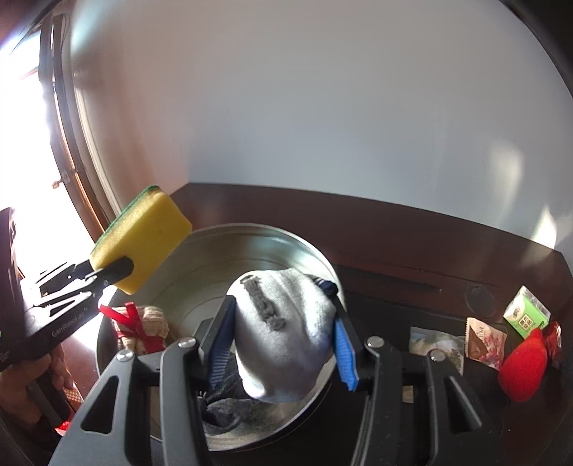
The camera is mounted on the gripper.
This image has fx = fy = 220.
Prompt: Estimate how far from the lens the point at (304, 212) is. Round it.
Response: Around 17 in

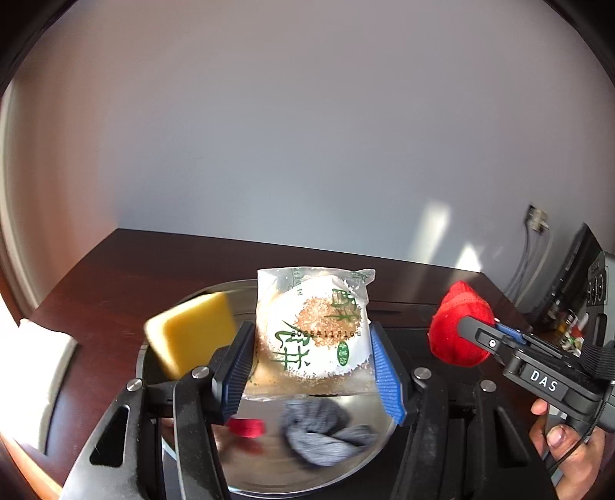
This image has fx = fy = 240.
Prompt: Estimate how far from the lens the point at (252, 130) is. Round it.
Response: Around 17 in

